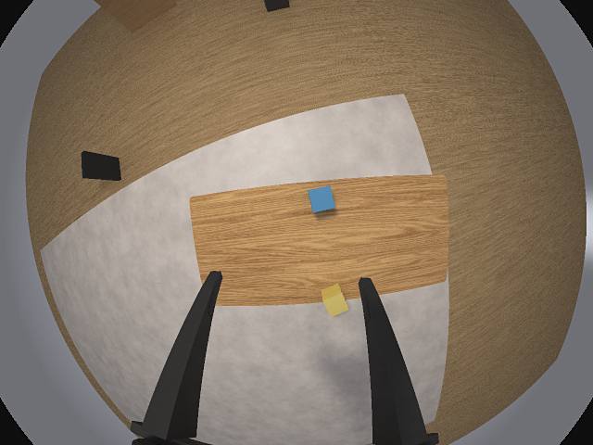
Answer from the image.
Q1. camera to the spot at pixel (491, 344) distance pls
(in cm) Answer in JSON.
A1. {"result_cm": 130.4}

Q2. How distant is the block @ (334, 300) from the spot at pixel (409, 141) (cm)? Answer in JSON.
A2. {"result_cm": 36.2}

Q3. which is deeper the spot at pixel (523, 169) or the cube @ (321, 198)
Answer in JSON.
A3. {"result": "spot at pixel (523, 169)"}

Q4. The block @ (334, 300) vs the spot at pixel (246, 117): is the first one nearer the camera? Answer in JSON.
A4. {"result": true}

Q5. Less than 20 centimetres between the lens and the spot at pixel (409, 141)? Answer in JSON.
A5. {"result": false}

